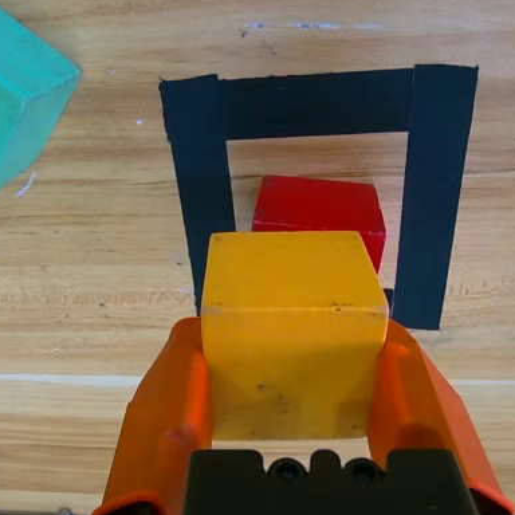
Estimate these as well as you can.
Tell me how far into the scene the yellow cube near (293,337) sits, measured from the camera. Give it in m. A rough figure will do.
0.12
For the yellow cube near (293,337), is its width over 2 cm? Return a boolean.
True
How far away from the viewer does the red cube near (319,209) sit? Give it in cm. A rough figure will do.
17
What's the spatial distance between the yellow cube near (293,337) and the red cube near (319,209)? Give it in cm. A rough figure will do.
6
